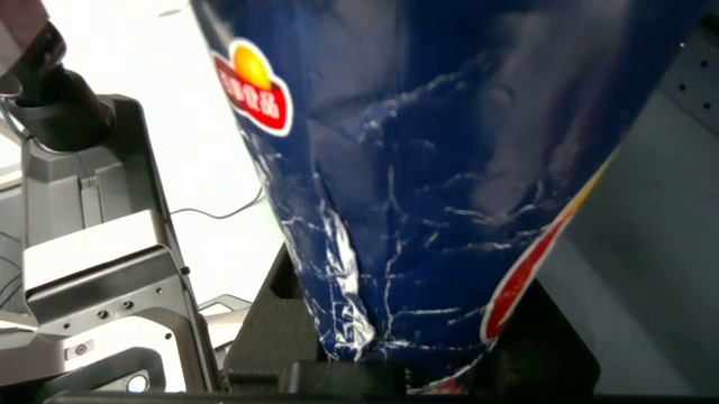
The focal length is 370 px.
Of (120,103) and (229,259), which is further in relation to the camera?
(229,259)

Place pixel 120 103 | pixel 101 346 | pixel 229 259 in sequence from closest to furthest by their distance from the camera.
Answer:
pixel 101 346, pixel 120 103, pixel 229 259

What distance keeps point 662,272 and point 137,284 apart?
0.491 m

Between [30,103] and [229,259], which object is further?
[229,259]

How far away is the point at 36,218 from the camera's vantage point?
42.3cm

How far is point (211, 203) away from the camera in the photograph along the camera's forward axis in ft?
4.431

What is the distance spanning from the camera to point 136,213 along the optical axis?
0.428 metres

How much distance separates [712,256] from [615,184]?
0.079m

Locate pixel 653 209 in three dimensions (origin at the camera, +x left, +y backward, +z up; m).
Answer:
(-0.231, -0.283, -0.006)

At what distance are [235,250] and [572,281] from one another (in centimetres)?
113.5

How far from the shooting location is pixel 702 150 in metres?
0.303

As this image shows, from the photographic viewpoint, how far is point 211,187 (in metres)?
1.381

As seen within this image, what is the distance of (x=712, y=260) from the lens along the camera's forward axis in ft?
0.865

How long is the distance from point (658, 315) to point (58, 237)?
1.861 ft

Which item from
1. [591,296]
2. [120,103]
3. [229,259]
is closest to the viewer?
[591,296]

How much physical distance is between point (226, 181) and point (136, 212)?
39.07 inches

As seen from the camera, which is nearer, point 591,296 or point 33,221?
point 591,296

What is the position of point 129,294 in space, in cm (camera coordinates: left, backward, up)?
(25.4, -40.9, -10.4)

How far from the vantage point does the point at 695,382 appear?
0.232 meters

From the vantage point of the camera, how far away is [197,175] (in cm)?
140.7

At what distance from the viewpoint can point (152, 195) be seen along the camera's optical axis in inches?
17.50

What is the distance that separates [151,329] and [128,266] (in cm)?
7.7

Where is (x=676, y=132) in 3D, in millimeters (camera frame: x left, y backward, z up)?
(-275, -312, 59)
